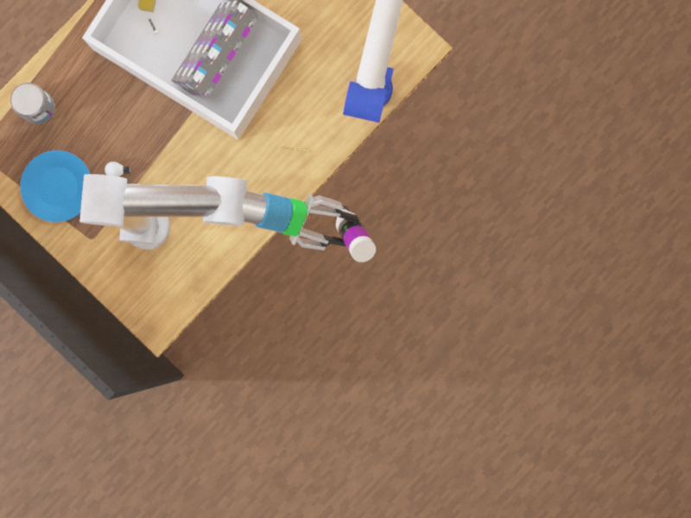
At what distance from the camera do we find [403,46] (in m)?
2.96

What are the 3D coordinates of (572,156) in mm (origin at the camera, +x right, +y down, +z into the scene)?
(654, -295, 3875)

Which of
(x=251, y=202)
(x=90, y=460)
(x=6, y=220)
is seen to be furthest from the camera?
(x=90, y=460)

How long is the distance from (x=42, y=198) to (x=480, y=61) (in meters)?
1.48

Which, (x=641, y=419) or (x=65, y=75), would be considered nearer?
(x=65, y=75)

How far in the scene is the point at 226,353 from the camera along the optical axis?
3.85 metres

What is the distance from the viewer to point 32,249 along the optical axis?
3.49 m

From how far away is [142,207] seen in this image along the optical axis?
2.34 meters

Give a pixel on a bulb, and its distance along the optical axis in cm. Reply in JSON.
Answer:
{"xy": [117, 169], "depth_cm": 291.7}

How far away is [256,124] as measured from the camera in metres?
2.96

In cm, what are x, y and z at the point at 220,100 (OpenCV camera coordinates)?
(-27.5, -34.9, 295.5)

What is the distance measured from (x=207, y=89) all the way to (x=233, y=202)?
0.46 metres

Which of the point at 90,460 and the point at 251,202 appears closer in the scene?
the point at 251,202

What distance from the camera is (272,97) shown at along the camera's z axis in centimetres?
296.0

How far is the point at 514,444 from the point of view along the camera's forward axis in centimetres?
383.0

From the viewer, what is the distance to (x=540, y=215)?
3866 millimetres

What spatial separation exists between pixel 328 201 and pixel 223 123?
16.83 inches

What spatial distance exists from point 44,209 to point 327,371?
1174 mm

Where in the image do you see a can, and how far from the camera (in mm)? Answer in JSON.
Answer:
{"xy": [32, 103], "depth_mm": 2848}
